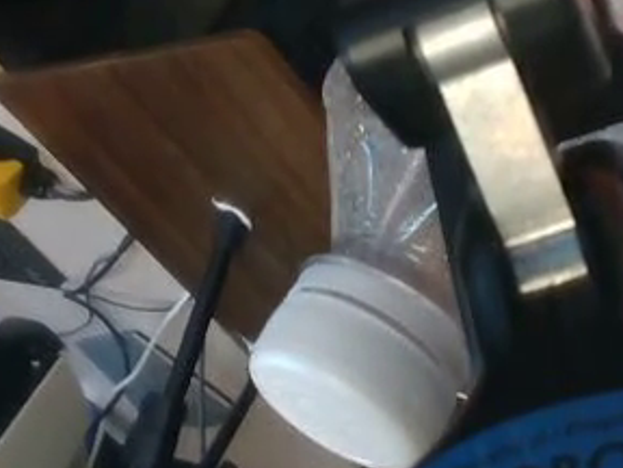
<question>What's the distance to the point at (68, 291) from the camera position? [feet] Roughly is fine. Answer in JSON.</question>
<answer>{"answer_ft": 5}</answer>
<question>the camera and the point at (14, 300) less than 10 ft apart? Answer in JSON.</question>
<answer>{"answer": true}</answer>
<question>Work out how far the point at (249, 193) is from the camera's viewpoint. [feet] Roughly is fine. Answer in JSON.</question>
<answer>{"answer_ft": 3}</answer>
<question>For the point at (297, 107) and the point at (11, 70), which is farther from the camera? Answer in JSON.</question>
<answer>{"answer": "point at (11, 70)"}</answer>
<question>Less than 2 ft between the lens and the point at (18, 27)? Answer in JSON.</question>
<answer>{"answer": false}</answer>
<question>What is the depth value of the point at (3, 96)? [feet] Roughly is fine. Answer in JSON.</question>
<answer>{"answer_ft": 4}</answer>
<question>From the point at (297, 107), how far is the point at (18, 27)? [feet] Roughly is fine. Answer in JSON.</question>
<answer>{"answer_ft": 3}</answer>
